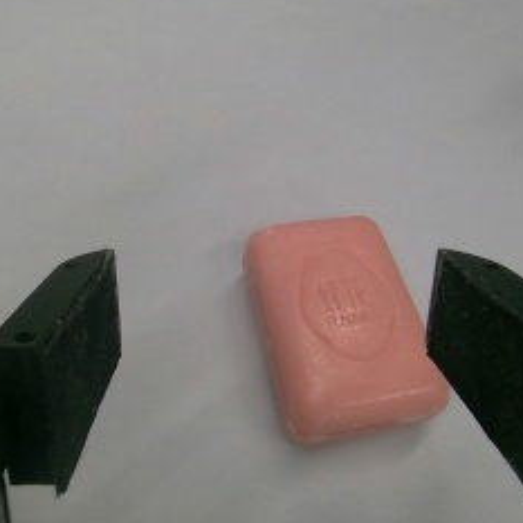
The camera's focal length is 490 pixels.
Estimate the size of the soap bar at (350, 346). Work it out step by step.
True size ≈ 7.5 cm
Opposite edges: (319, 221), (372, 430)
Apparent size = √((372 − 319)² + (430 − 221)²) = 216 px
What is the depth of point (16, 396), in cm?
6.8
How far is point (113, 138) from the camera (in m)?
0.242
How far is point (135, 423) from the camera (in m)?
0.165
